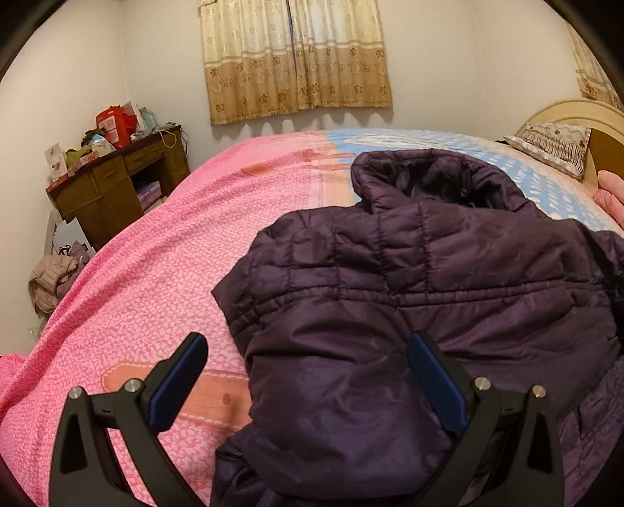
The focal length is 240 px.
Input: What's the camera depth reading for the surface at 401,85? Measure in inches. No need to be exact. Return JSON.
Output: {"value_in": 56}
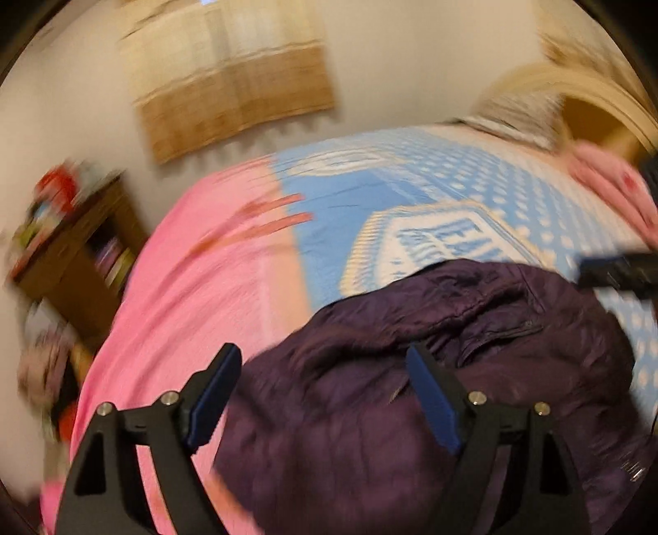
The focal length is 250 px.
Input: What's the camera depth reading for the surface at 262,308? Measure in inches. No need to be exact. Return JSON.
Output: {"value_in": 14}
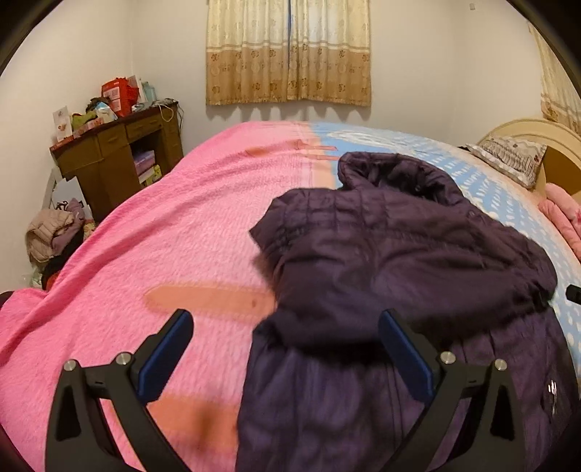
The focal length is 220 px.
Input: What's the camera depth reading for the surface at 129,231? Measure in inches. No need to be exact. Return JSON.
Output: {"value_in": 11}
